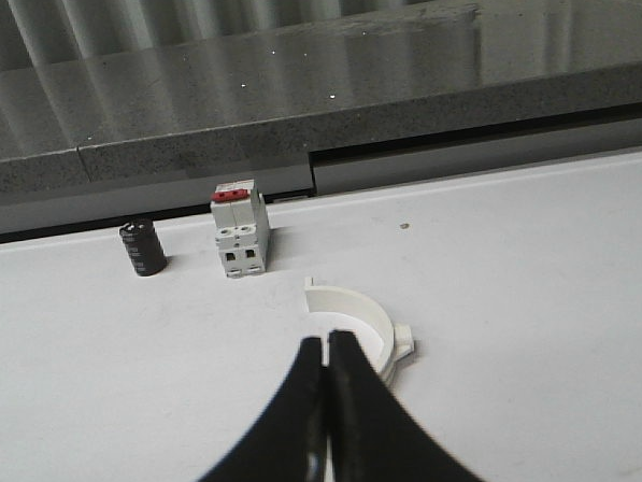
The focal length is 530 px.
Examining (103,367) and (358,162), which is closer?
(103,367)

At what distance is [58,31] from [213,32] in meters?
0.309

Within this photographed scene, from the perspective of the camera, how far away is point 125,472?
312mm

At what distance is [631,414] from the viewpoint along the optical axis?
0.291 m

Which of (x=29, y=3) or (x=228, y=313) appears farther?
(x=29, y=3)

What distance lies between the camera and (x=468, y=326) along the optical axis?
37.0cm

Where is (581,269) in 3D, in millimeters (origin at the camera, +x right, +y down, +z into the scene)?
(197, 21, 403)

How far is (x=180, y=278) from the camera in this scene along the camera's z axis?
48.2cm

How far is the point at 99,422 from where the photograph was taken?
34.9 centimetres

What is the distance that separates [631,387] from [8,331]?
465mm

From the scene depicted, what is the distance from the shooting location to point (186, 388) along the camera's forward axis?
1.187 ft

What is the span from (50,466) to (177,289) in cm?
17.3

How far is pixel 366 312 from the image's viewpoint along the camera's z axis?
386mm

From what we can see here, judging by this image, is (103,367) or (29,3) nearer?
(103,367)

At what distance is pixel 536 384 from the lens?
12.54 inches

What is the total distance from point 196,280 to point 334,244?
0.424 ft

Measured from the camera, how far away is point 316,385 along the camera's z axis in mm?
90

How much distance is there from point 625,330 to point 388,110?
0.941 feet

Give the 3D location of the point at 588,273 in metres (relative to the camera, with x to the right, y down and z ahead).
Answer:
(0.200, 0.024, 0.398)

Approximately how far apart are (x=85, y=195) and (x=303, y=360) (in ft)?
1.811

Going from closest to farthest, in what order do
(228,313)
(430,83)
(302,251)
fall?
(228,313), (302,251), (430,83)

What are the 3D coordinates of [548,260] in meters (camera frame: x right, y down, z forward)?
(0.179, 0.016, 0.419)

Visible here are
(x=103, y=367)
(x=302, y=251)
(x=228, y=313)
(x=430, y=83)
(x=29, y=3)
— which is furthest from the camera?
(x=29, y=3)
